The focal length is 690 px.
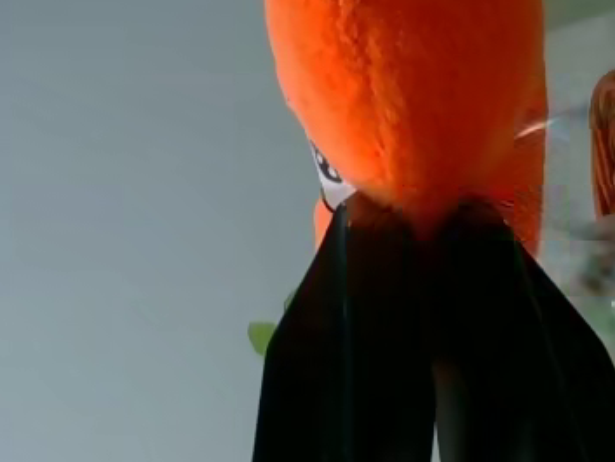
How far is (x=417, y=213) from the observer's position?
75mm

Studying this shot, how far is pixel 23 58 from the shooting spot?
789mm

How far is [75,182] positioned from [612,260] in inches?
24.75

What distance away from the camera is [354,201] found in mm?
78

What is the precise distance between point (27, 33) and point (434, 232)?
0.819 meters

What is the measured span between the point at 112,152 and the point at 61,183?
70mm

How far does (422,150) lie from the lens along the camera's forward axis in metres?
0.071

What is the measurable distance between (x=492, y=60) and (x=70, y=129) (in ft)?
2.556

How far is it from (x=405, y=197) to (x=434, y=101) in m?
0.011

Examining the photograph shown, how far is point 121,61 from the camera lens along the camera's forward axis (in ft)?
2.530

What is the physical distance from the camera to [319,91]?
0.072 m

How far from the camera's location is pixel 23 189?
800 mm

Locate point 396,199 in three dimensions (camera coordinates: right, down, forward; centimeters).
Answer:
(1.0, -0.4, 7.5)

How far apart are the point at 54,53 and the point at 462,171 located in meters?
0.798

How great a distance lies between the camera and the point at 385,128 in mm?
71

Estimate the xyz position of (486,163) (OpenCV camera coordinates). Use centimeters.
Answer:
(2.0, -0.8, 7.4)

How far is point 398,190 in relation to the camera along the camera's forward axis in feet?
0.243

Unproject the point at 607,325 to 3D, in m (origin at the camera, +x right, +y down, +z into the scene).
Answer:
(0.129, 0.040, 0.292)
